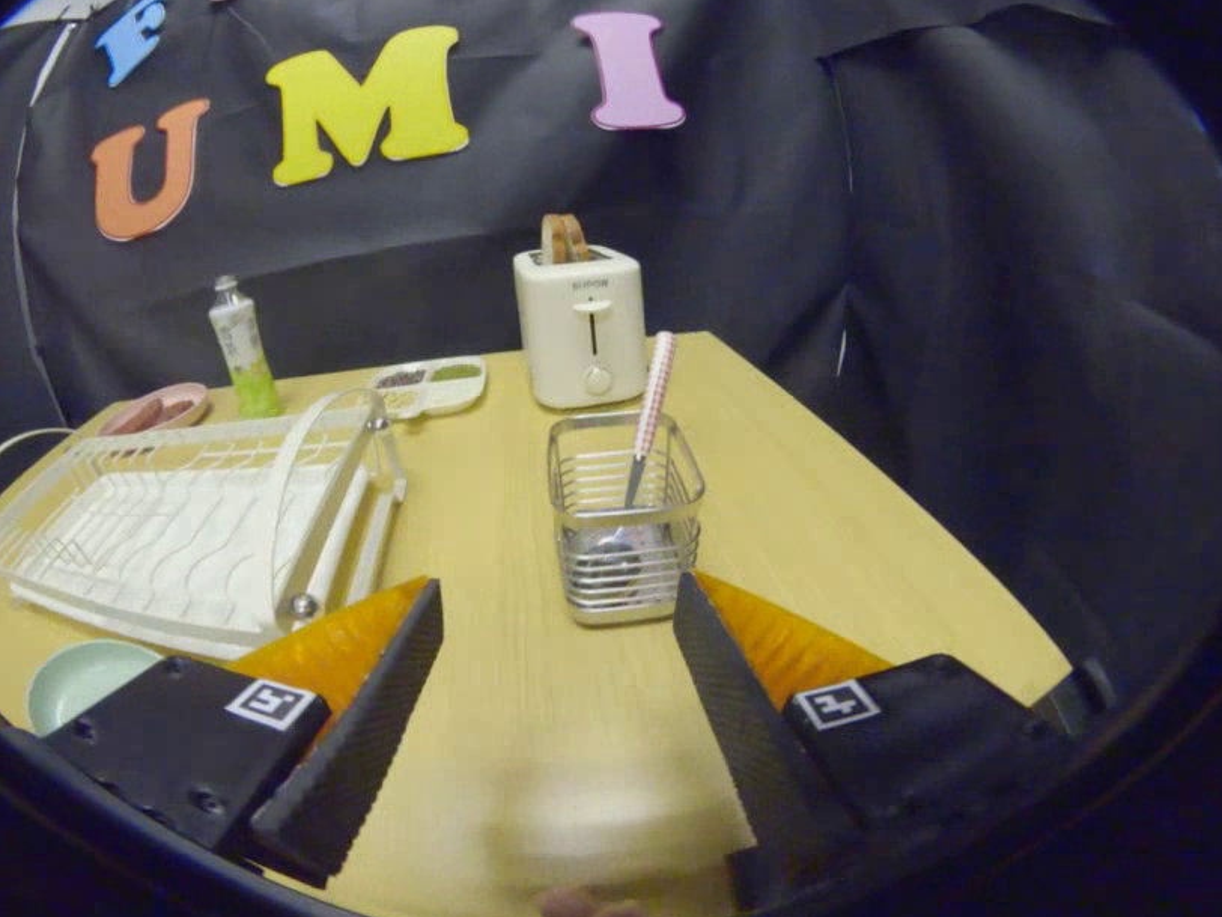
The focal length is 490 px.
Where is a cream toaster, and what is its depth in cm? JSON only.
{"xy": [583, 298], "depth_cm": 45.4}
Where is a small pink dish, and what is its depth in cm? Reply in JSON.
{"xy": [173, 404], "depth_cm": 60.2}
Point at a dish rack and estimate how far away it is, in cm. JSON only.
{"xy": [173, 536], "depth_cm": 28.2}
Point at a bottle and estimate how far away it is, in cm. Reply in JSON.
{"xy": [234, 313], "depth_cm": 48.4}
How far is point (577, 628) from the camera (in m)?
0.23
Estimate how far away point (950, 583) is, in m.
0.20
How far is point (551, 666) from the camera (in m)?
0.21
